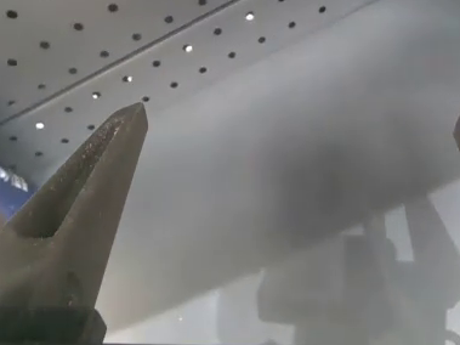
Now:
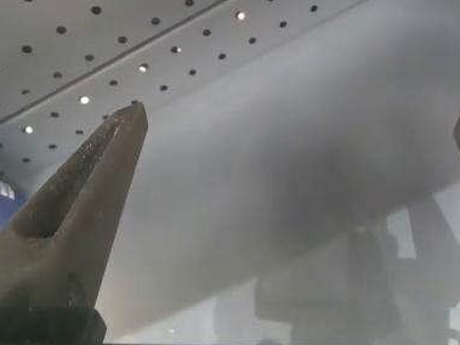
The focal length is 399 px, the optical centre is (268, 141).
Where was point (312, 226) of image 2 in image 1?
[319, 219]
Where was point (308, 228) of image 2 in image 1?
[316, 221]
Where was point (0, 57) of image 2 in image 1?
[19, 52]
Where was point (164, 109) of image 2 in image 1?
[173, 106]
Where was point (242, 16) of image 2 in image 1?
[250, 17]
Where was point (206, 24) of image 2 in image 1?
[218, 23]
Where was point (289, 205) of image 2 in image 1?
[297, 199]
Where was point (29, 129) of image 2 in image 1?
[40, 124]
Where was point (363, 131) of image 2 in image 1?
[369, 128]
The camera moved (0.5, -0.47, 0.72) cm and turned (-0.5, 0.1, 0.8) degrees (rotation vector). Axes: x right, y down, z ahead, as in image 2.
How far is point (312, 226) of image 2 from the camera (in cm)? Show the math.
Match in image 1: (319, 219)
Lens distortion: small
Without the rotation = (319, 219) rotated by (0.5, -0.1, -0.8) degrees = (319, 215)
Shift in y = 215 − 226 = -11 px
Pixels from centre = 215 − 141 = 74 px
Depth = (focal length × move down − pixels from centre × move ahead) / shift = (399 × (-0.47) − 74 × 0.72) / (-11) = (-187.53 − 53.28) / (-11) = -240.81 / (-11) = 21.9 cm
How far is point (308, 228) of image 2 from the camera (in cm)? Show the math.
Match in image 1: (316, 221)
Lens distortion: small
Without the rotation = (316, 221) rotated by (0.5, -0.1, -0.8) degrees = (316, 217)
Shift in y = 217 − 228 = -11 px
Pixels from centre = 217 − 141 = 76 px
Depth = (focal length × move down − pixels from centre × move ahead) / shift = (399 × (-0.47) − 76 × 0.72) / (-11) = (-187.53 − 54.72) / (-11) = -242.25 / (-11) = 22.0 cm
